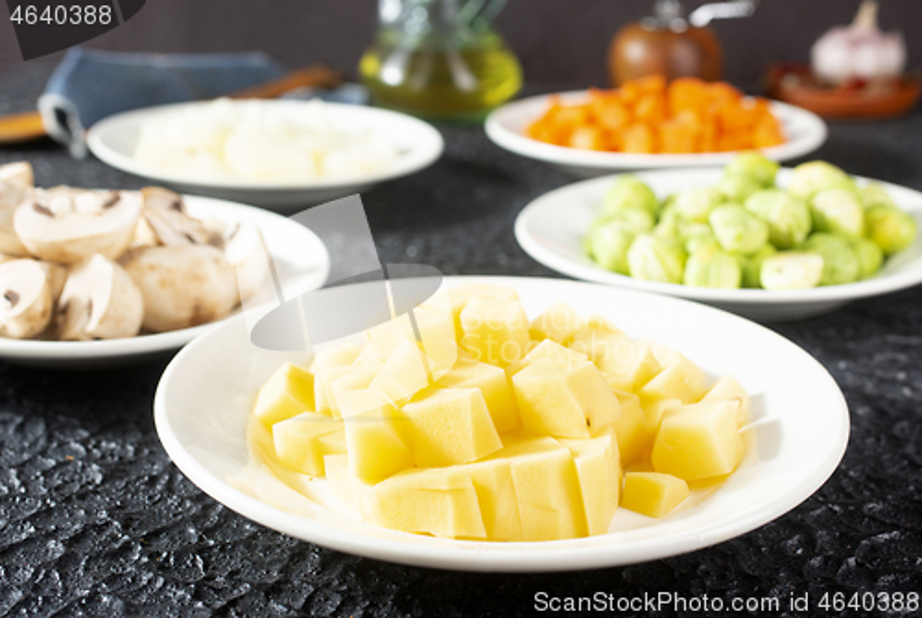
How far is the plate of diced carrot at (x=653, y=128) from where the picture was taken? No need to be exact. 0.78 m
